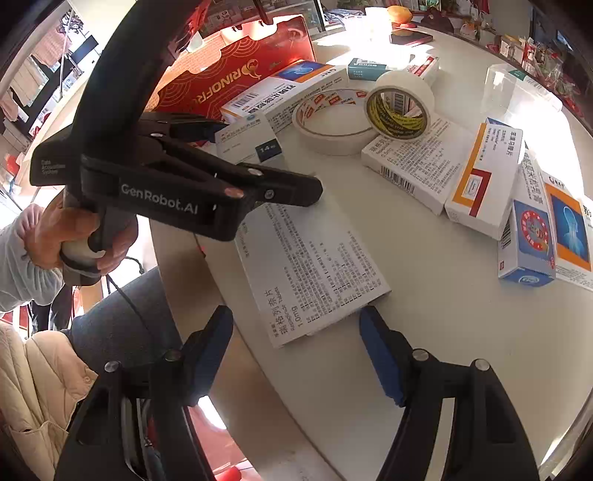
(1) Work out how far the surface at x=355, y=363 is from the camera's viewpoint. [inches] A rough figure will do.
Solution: I'd estimate 4 inches.
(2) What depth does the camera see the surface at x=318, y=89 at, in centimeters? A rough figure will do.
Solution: Approximately 20 centimeters.
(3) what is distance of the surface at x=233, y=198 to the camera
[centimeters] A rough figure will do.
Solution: Approximately 8 centimeters.
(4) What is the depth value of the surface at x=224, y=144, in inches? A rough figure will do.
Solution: 6 inches.
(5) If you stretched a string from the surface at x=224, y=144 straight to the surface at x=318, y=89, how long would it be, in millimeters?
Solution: Best guess: 133 millimeters.
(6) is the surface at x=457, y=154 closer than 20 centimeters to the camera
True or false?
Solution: True.
